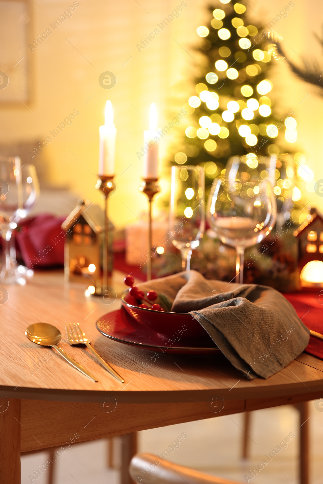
which one is more distant the folded napkin @ <238, 320> or the wine glass @ <241, 209>
Answer:
the wine glass
Compute the depth of the dark red bowl @ <163, 320> in camera coordinates.
Answer:
990 mm
How much distance separates the camera from the red plate?
Answer:
1024 mm
Which of the brass candlestick @ <107, 192> and point <202, 360> is at the greater distance from the camera?
Answer:
the brass candlestick @ <107, 192>
What's the camera-distance offset of the decorative house lantern @ <84, 245> beyond point <172, 385>?
Answer:
551 mm
What's the depth to point <86, 273>?
Answer:
1490 mm
Report the depth value at point <257, 210>.
Answer:
1191 mm
Work out how far the wine glass @ <241, 209> is from the brass candlestick @ <107, 192>.
Answer:
298 mm
